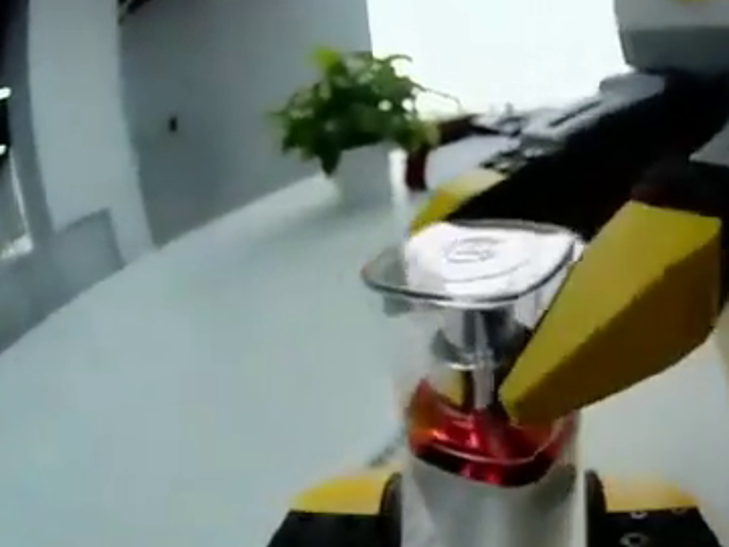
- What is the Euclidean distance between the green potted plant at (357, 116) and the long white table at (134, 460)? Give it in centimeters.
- 72.4 cm.
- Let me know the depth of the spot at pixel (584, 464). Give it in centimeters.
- 20.1 cm.
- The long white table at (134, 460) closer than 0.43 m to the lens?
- Yes.
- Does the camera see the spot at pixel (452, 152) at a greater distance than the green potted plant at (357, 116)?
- No.
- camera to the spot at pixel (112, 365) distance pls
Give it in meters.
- 0.479 m.
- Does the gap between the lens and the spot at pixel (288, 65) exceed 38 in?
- Yes.
